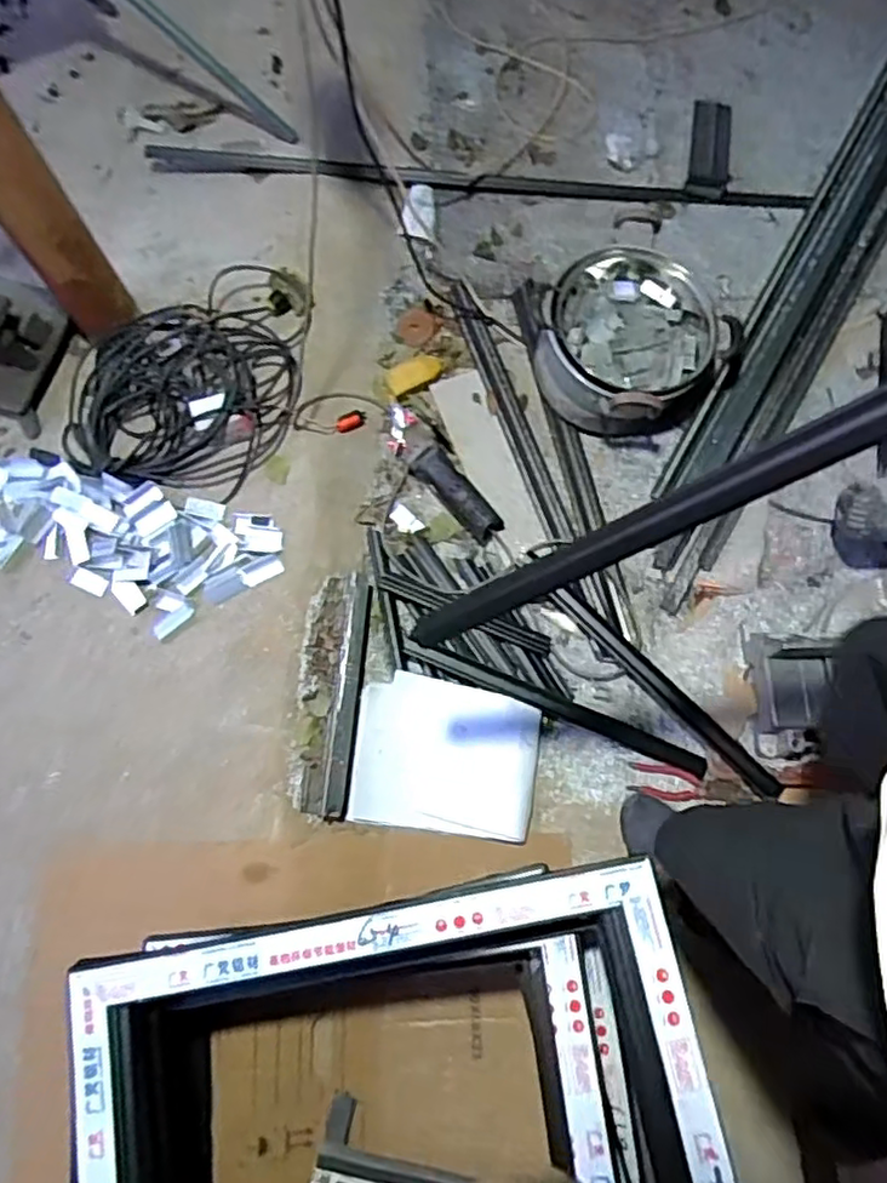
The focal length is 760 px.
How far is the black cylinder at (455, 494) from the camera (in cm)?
131.4
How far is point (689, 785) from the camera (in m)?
1.21
